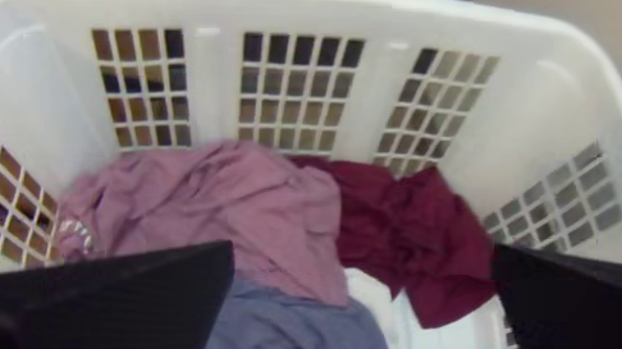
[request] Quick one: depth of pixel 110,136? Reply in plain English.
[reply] The photo places pixel 110,136 at a depth of 409 millimetres.
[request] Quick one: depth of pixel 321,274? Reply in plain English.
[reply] The photo places pixel 321,274 at a depth of 412 millimetres.
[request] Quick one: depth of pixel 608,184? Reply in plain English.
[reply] The photo places pixel 608,184 at a depth of 325 millimetres.
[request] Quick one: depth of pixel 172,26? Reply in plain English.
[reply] The photo places pixel 172,26 at a depth of 322 millimetres.
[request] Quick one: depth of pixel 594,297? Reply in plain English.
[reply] The photo places pixel 594,297 at a depth of 62 millimetres.
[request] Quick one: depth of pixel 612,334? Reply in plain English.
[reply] The photo places pixel 612,334 at a depth of 56 millimetres.
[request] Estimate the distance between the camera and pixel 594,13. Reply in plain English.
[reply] Pixel 594,13 appears at a camera distance of 578 millimetres.
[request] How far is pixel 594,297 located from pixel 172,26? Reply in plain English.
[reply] The actual distance between pixel 594,297 and pixel 172,26 is close to 333 millimetres.
